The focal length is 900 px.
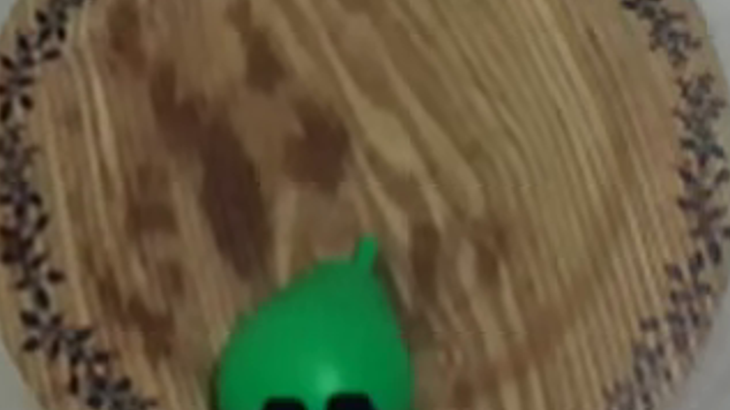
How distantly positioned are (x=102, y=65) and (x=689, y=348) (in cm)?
27.6

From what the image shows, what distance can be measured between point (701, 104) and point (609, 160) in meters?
0.05

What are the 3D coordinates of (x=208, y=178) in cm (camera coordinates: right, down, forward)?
(-6.5, -1.1, 36.8)

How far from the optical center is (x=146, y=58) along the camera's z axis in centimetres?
38.1

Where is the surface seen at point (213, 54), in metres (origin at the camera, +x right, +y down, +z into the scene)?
(-0.066, -0.066, 0.381)

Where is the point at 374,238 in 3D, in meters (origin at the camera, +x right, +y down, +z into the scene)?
(0.004, 0.013, 0.357)

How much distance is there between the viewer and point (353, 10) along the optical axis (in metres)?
0.38

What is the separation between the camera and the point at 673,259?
34.2 centimetres

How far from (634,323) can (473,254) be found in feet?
0.23

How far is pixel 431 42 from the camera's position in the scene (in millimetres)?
377

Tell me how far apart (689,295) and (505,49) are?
129 millimetres

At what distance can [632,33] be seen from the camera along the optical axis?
368 mm

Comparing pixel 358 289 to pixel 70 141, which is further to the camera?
pixel 70 141

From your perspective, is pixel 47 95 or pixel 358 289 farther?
pixel 47 95

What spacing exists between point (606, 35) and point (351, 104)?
0.376 feet

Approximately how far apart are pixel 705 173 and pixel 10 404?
1.000 feet

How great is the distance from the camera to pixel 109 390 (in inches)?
13.36

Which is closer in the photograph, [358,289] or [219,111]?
[358,289]

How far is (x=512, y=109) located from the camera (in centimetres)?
36.8

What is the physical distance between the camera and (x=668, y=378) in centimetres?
33.0

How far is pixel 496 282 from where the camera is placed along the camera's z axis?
13.81 inches
